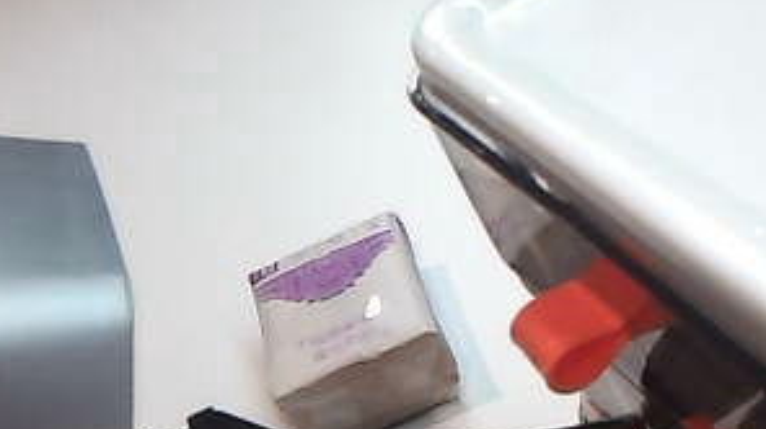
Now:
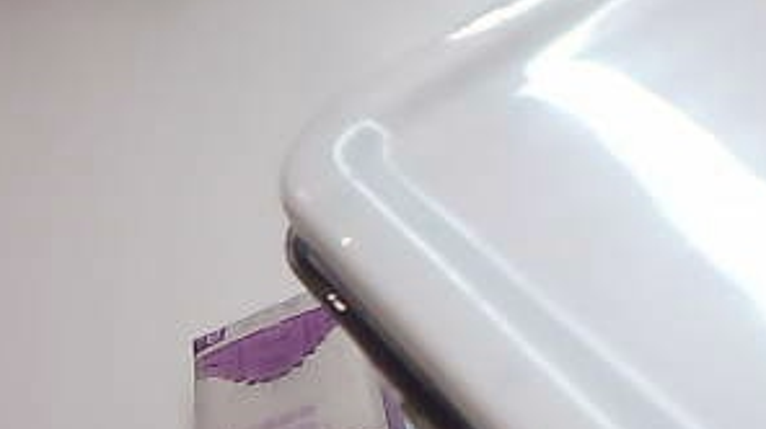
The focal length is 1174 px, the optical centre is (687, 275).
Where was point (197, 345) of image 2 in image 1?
[253, 277]
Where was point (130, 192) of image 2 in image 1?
[150, 166]
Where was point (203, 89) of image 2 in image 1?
[206, 75]
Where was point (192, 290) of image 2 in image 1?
[226, 244]
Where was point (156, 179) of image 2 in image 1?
[174, 154]
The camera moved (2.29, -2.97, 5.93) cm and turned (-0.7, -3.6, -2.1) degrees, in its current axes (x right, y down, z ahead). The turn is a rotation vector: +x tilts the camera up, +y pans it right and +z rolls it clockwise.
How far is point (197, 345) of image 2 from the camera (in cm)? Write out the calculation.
Same point in image 1: (253, 277)
Lens distortion: small
Corrected for the turn = (253, 277) rotated by (0.7, 3.6, 2.1) degrees = (335, 249)
Parallax in x = 335 − 197 = 138 px
Pixels from centre = 335 − 687 = -352 px
Depth = (focal length × move right − pixels from centre × move ahead) / parallax = (1174 × 2.29 − (-352) × 5.93) / 138 = (2688.46 − (-2087.36)) / 138 = 4775.82 / 138 = 34.6 cm
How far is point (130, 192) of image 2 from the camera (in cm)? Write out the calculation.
Same point in image 1: (150, 166)
Lens distortion: small
Corrected for the turn = (150, 166) rotated by (0.7, 3.6, 2.1) degrees = (241, 137)
Parallax in x = 241 − 130 = 111 px
Pixels from centre = 241 − 687 = -446 px
Depth = (focal length × move right − pixels from centre × move ahead) / parallax = (1174 × 2.29 − (-446) × 5.93) / 111 = (2688.46 − (-2644.78)) / 111 = 5333.24 / 111 = 48.0 cm
